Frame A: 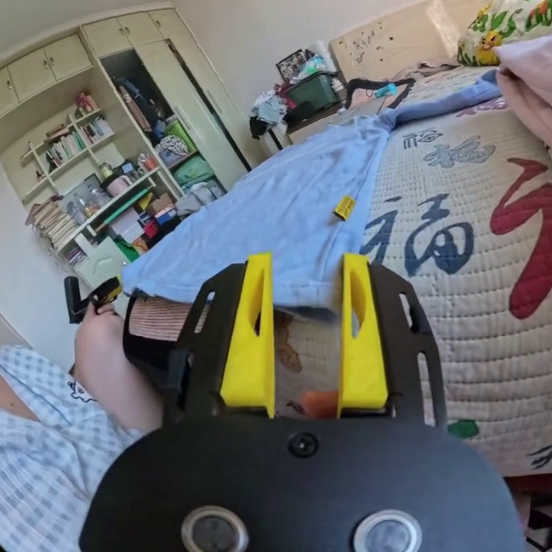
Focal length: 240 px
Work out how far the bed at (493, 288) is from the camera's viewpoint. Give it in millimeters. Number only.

98

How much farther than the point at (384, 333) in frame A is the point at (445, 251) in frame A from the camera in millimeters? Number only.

56

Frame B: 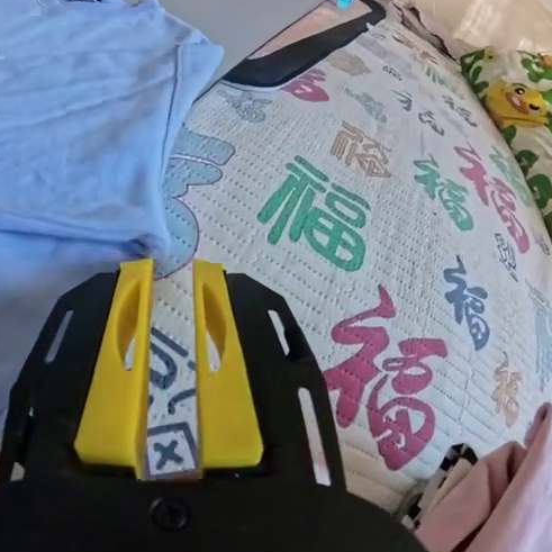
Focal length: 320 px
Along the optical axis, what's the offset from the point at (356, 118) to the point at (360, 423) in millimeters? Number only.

-175

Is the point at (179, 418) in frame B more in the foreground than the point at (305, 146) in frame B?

yes

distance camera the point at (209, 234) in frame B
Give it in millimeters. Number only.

202

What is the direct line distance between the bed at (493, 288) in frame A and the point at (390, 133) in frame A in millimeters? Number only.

376

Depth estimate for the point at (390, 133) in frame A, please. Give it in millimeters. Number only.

353

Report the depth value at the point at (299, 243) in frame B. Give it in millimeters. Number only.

232

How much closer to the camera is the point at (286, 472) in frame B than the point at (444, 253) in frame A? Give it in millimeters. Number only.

71

